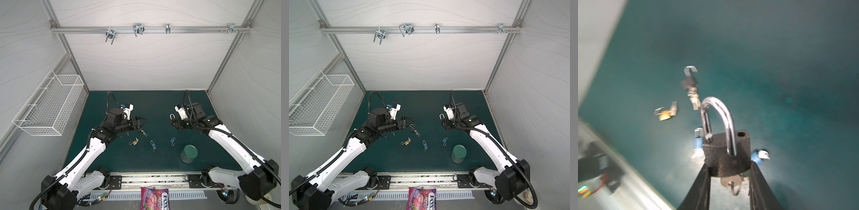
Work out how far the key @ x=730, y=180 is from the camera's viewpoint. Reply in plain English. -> The picture puts the key @ x=730, y=180 at a depth of 87 millimetres.
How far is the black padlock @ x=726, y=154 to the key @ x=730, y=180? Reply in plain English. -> The black padlock @ x=726, y=154 and the key @ x=730, y=180 sit about 24 millimetres from each other.
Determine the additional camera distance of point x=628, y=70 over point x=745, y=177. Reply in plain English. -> The camera's distance to point x=628, y=70 is greater than its distance to point x=745, y=177 by 365 millimetres.
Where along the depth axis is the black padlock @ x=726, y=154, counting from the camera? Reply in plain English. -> Relative to the camera, the black padlock @ x=726, y=154 sits at a depth of 78 millimetres.
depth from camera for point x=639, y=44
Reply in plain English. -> Point x=639, y=44 is at a depth of 472 millimetres.
